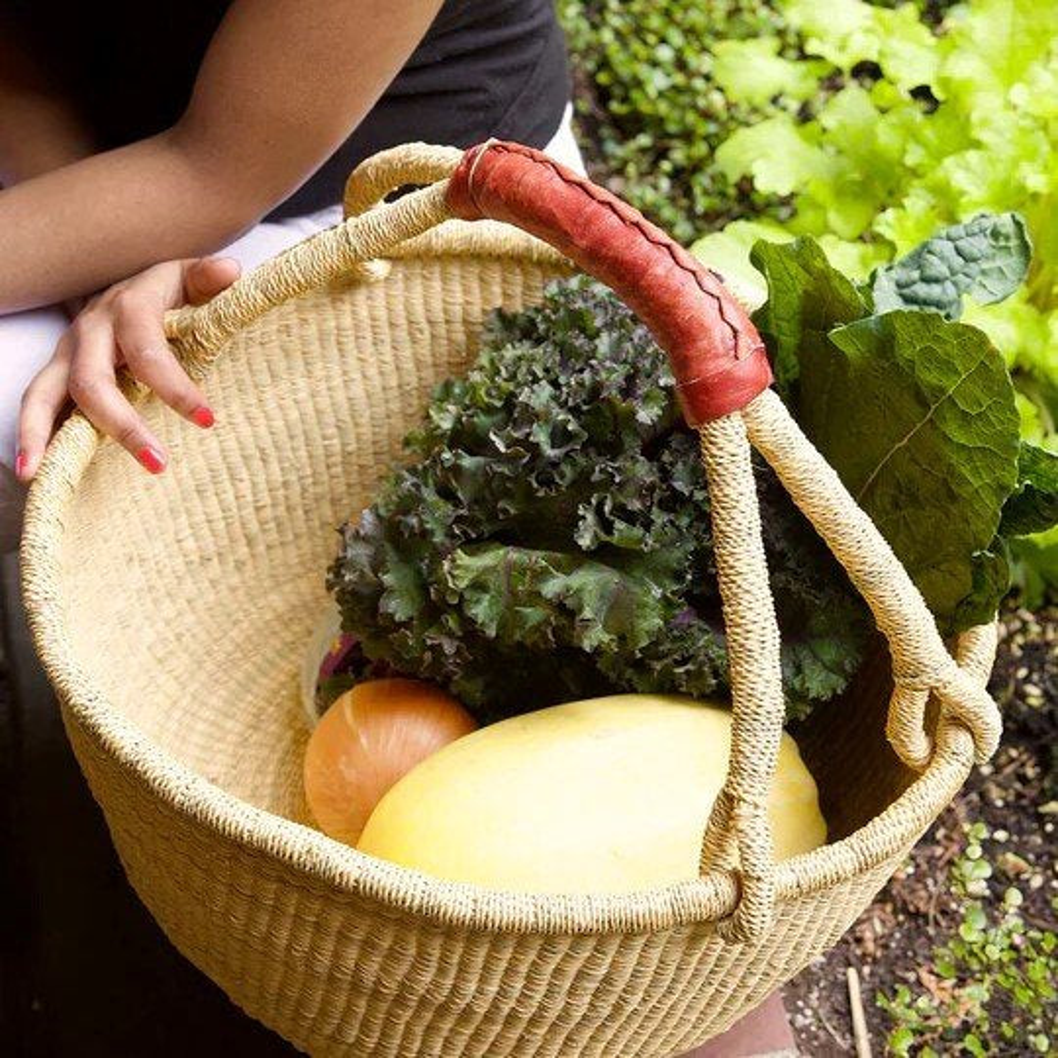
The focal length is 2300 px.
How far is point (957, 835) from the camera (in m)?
1.203
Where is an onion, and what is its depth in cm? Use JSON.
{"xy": [375, 747], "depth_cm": 98.5}
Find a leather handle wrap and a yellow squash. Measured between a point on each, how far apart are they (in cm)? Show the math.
Leather handle wrap: at (624, 267), depth ≈ 81.1 cm
Yellow squash: at (582, 800), depth ≈ 89.8 cm
Offset across the image ≈ 19.8 cm
Depth offset = 89.8 − 81.1 = 8.7 cm
Straight-line distance = √(offset across the image² + depth offset²) = √(19.8² + 8.7²) = 21.6 cm
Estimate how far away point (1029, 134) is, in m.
1.285
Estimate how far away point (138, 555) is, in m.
1.019
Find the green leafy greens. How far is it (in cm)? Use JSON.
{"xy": [573, 531], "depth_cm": 95.5}
